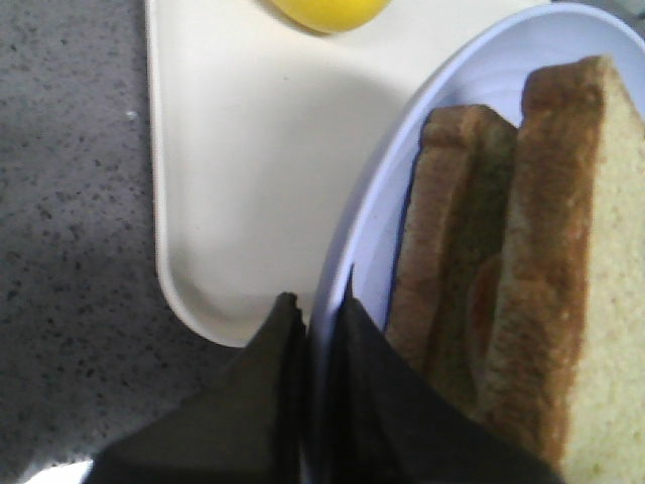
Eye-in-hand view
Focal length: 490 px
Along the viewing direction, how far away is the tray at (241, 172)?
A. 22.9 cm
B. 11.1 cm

A

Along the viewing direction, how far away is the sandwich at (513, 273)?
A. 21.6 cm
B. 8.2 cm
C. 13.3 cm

C

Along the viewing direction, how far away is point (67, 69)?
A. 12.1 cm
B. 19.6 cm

B

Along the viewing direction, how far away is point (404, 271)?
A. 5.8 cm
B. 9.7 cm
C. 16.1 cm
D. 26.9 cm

C

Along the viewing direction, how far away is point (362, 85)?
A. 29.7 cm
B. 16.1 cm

A

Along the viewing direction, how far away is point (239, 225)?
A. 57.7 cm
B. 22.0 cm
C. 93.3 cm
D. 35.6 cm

B

